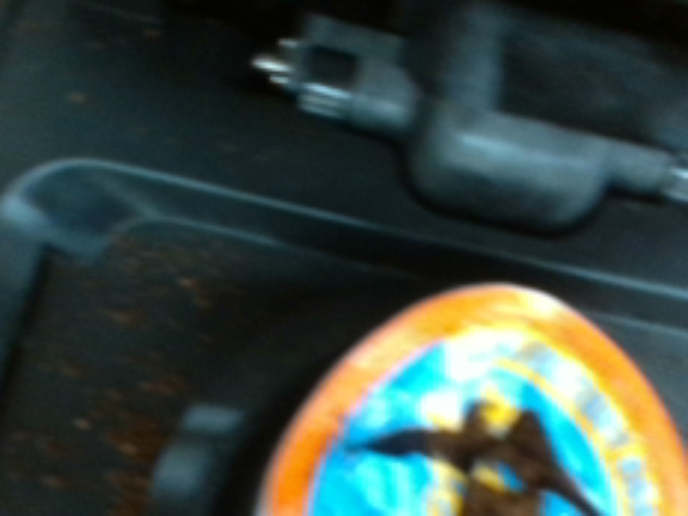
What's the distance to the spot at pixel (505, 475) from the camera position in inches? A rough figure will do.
4 in

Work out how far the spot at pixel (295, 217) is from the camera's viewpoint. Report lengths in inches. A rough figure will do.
4 in

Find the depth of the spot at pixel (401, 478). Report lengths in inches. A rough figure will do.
3 in

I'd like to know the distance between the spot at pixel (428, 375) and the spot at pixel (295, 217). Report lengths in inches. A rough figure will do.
1 in

